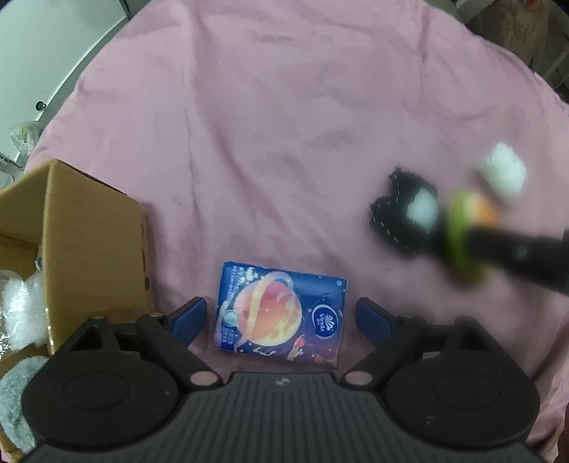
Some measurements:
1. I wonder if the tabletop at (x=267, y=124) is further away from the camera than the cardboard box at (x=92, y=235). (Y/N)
Y
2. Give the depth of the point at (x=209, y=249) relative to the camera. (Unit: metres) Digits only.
0.17
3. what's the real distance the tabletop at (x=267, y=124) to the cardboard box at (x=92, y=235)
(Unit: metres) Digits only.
0.14
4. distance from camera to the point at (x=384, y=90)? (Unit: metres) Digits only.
0.19
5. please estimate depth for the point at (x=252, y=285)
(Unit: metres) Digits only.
0.14
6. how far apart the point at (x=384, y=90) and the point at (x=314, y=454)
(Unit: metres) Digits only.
0.24
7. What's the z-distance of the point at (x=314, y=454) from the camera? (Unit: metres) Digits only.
0.04
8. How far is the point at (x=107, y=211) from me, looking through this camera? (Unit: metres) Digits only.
0.12
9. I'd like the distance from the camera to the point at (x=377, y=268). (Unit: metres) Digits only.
0.16
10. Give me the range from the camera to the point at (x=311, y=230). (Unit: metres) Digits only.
0.17
